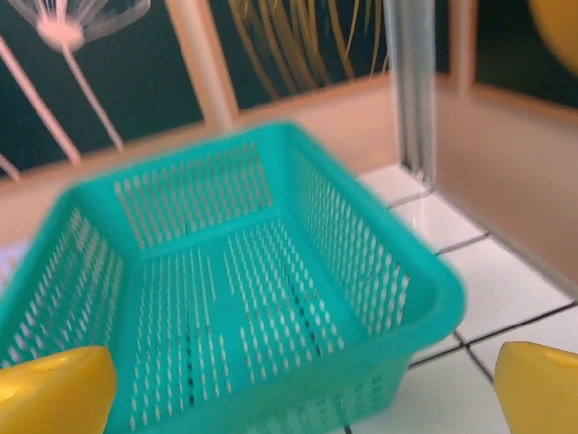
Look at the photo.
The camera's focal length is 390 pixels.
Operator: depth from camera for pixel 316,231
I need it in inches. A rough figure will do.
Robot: It's about 15 in away.
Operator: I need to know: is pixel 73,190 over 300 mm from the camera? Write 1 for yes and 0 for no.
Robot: 1
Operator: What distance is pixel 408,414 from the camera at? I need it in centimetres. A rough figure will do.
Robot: It's roughly 24 cm from the lens.
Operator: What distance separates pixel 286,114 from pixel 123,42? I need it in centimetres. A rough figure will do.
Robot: About 20 cm apart.
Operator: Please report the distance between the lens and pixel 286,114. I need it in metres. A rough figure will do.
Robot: The camera is 0.51 m from pixel 286,114.
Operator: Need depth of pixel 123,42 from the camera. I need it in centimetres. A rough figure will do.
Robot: About 43 cm.
